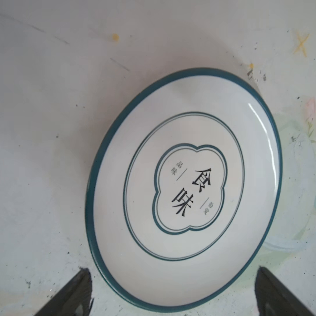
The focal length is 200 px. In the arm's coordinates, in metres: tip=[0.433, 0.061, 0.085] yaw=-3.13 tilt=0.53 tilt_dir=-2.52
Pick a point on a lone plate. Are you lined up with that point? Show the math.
Lone plate: at (183, 187)
Going straight down, the gripper lands at: (139, 229)
Error right in the image ≈ 0.039 m
Error up in the image ≈ 0.025 m
Image right, in the arm's axes = (cos(yaw), sin(yaw)) = (cos(-3.13), sin(-3.13)) = (-1.000, -0.012)
Image up, in the arm's axes = (-sin(yaw), cos(yaw)) = (0.012, -1.000)
Move = error right × image right + error up × image up = 0.039 × (-1.000, -0.012) + 0.025 × (0.012, -1.000) = (-0.039, -0.025) m
Goal = tip + move = (0.433, 0.061) + (-0.039, -0.025) = (0.394, 0.036) m
Distance to move = √((-0.039)² + (-0.025)²) = 0.046 m
Lined up (within 0.02 m)? 0.046 ≥ 0.02, so no
